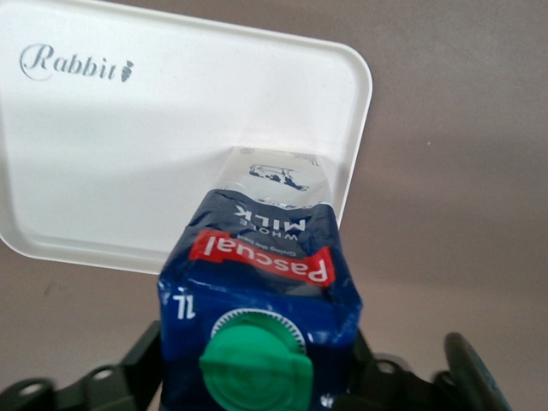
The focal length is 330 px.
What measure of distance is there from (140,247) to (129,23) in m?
0.187

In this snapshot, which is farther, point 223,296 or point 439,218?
point 439,218

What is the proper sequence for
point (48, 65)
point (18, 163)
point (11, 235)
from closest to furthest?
point (48, 65) < point (18, 163) < point (11, 235)

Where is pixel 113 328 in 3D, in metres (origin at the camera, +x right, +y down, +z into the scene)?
(-0.173, 0.129, 0.349)

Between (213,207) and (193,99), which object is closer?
(213,207)

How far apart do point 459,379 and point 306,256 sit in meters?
0.063

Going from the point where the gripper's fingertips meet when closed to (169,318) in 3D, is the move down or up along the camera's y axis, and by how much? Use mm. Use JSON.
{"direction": "up", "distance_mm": 23}

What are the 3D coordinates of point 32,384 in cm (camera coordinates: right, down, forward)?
(-7.4, 5.4, 10.0)

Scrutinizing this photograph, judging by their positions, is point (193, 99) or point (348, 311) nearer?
point (348, 311)

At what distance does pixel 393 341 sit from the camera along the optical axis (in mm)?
362

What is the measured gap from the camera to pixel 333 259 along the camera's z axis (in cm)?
13.4

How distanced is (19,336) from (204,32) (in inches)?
14.31

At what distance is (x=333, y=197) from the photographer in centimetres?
29.4

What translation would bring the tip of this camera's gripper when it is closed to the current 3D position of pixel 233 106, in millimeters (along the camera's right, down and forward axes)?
(-23, -140, 101)

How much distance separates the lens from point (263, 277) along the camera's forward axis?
11.3 cm

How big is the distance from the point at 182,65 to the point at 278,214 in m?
0.161

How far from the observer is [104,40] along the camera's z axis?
0.246 m

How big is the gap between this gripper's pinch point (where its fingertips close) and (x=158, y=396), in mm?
104

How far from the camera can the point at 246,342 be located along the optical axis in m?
0.104

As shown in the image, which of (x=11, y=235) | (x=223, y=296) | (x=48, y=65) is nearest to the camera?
(x=223, y=296)

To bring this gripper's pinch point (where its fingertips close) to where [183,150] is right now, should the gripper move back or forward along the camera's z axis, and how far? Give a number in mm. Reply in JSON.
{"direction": "forward", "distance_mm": 113}

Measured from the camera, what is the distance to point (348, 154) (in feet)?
0.918

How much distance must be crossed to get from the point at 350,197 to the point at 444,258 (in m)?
0.118

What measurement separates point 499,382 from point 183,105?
1.491 ft

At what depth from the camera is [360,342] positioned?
126mm

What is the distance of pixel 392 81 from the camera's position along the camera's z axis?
0.266 meters

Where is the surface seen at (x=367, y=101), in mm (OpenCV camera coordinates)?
(73, -84, 265)
